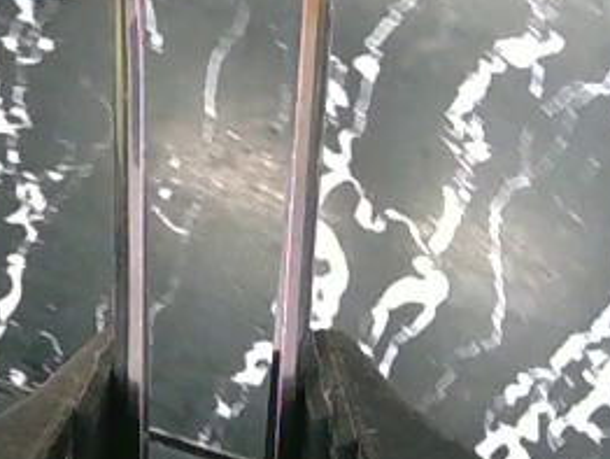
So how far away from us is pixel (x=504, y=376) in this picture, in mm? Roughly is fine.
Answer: 381 millimeters
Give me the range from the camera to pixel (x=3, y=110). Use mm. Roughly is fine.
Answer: 356 millimeters
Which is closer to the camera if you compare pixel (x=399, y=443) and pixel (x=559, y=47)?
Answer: pixel (x=399, y=443)
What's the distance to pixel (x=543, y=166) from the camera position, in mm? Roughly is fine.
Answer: 356 millimeters
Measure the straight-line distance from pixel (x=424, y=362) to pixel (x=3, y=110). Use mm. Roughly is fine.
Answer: 198 millimeters
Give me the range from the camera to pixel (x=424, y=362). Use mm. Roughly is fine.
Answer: 381 millimeters
